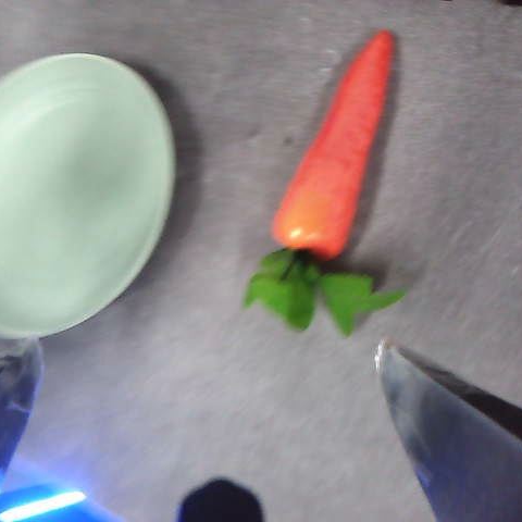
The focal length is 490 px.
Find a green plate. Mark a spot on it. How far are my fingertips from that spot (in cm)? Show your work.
Where the fingertips would meet: at (212, 354), depth ≈ 13.4 cm
Green plate: at (53, 176), depth ≈ 37.4 cm
Forward = object depth − fingertip depth = 37.4 − 13.4 = 24.0 cm
Right of the fingertips ≈ -12.1 cm
Down from the fingertips ≈ -8.9 cm
Distance = √(forward² + right² + down²) = √(24.0² + (-12.1)² + (-8.9)²) = 28.3 cm
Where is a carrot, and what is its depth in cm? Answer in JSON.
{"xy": [314, 218], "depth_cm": 25.9}
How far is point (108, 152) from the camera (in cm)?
36.0
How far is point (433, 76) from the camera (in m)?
0.287
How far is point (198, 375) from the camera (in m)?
0.305
